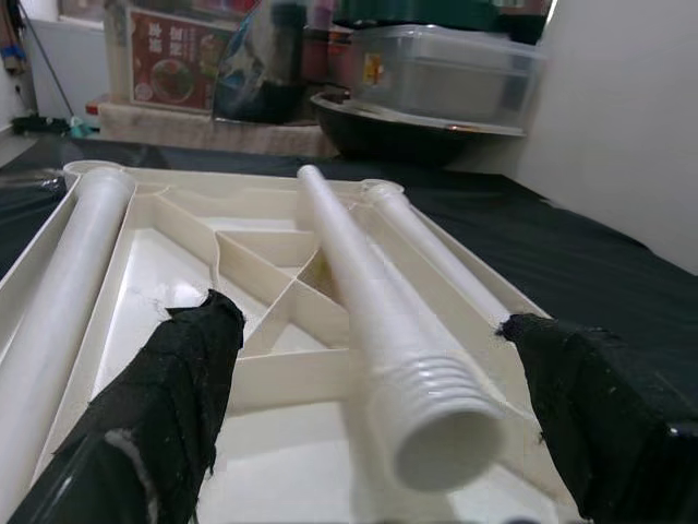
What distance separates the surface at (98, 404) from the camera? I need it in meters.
Maybe 0.065 m.
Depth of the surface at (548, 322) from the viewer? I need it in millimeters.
About 95 mm from the camera.
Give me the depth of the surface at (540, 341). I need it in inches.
Around 3.6 in.
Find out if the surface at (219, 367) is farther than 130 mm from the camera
no
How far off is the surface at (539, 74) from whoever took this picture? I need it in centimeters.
Close to 81.3 cm.
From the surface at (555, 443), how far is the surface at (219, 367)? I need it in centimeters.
My estimate is 6.6 cm.
